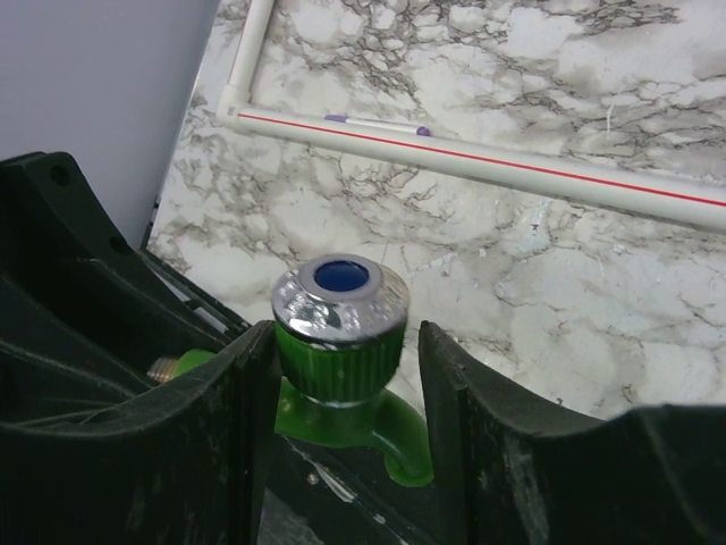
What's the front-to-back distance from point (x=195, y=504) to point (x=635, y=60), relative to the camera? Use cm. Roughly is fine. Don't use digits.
twenty-five centimetres
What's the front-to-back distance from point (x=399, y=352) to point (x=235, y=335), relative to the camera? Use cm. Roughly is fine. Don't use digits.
forty-one centimetres
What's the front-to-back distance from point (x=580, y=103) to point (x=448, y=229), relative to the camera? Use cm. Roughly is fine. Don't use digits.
five centimetres
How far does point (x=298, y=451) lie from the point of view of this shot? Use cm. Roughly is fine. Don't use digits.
forty-seven centimetres
